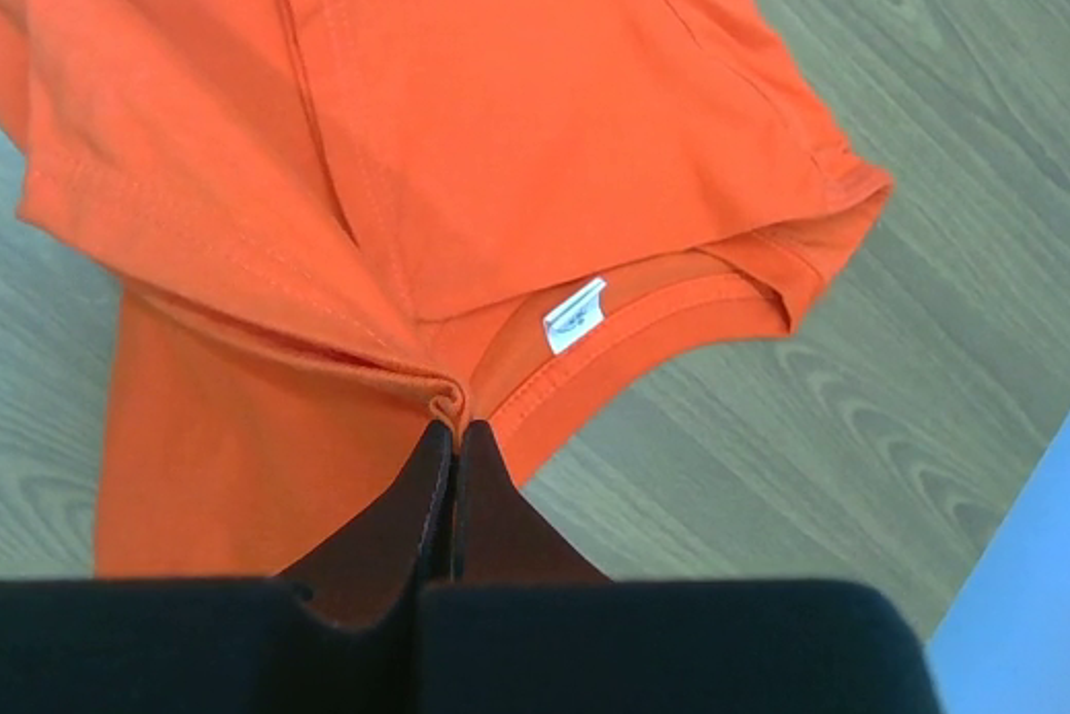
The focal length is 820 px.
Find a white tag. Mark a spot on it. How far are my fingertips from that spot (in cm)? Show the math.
Where the fingertips would meet: at (461, 440), depth ≈ 14.9 cm
White tag: at (573, 313), depth ≈ 31.8 cm
Forward = object depth - fingertip depth = 31.8 - 14.9 = 16.9 cm
Right of the fingertips ≈ 3.8 cm
Down from the fingertips ≈ -2.8 cm
Distance = √(forward² + right² + down²) = √(16.9² + 3.8² + (-2.8)²) = 17.5 cm
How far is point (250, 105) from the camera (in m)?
0.281
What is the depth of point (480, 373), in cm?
31.0
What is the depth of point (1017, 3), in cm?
38.9
